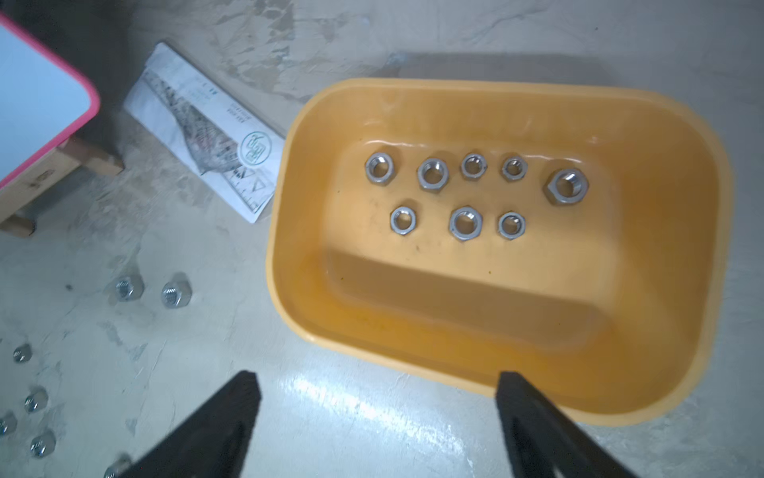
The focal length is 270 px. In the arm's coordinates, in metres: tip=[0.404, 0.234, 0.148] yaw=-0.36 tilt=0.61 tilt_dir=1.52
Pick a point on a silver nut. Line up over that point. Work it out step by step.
Silver nut: pixel (566, 188)
Spot straight below the gripper: (410, 325)
Offset right in the image ≈ 0.115 m
Offset up in the image ≈ 0.097 m
Image right, in the arm's axes = (cos(yaw), sin(yaw)) = (cos(-0.36), sin(-0.36)) = (0.936, -0.352)
Image up, in the arm's axes = (-sin(yaw), cos(yaw)) = (0.352, 0.936)
Move = offset right * image right + offset up * image up = 0.115 * (0.936, -0.352) + 0.097 * (0.352, 0.936) = (0.142, 0.050) m
Target = tip + move = (0.404, 0.234) + (0.142, 0.050) = (0.546, 0.284) m
Distance to move = sqrt(0.142^2 + 0.050^2) = 0.151 m
Lined up before moving (within 0.02 m)? 0.151 >= 0.02, so no
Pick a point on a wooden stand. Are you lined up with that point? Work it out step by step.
Wooden stand: pixel (75, 153)
Spot straight below the gripper: (410, 325)
Offset right in the image ≈ -0.323 m
Offset up in the image ≈ 0.141 m
Image right, in the arm's axes = (cos(yaw), sin(yaw)) = (cos(-0.36), sin(-0.36)) = (0.936, -0.352)
Image up, in the arm's axes = (-sin(yaw), cos(yaw)) = (0.352, 0.936)
Move = offset right * image right + offset up * image up = -0.323 * (0.936, -0.352) + 0.141 * (0.352, 0.936) = (-0.253, 0.246) m
Target = tip + move = (0.404, 0.234) + (-0.253, 0.246) = (0.151, 0.480) m
Distance to move = sqrt((-0.253)^2 + 0.246^2) = 0.353 m
Lined up (within 0.02 m)? 0.353 >= 0.02, so no
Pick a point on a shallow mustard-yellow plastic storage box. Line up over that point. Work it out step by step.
Shallow mustard-yellow plastic storage box: pixel (585, 304)
Spot straight below the gripper: (410, 325)
Offset right in the image ≈ 0.126 m
Offset up in the image ≈ 0.017 m
Image right, in the arm's axes = (cos(yaw), sin(yaw)) = (cos(-0.36), sin(-0.36)) = (0.936, -0.352)
Image up, in the arm's axes = (-sin(yaw), cos(yaw)) = (0.352, 0.936)
Move = offset right * image right + offset up * image up = 0.126 * (0.936, -0.352) + 0.017 * (0.352, 0.936) = (0.124, -0.028) m
Target = tip + move = (0.404, 0.234) + (0.124, -0.028) = (0.528, 0.206) m
Distance to move = sqrt(0.124^2 + (-0.028)^2) = 0.127 m
Lined up before moving (within 0.02 m)? 0.127 >= 0.02, so no
